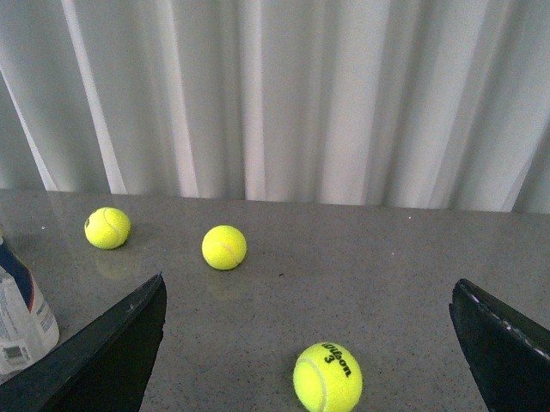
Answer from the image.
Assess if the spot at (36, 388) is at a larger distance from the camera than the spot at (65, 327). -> nope
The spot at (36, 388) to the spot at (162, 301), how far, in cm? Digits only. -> 4.0
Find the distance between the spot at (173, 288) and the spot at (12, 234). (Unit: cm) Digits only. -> 34.0
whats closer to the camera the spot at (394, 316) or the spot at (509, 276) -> spot at (394, 316)
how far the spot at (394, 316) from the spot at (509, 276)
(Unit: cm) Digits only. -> 22.4
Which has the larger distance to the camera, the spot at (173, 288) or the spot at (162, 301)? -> spot at (173, 288)
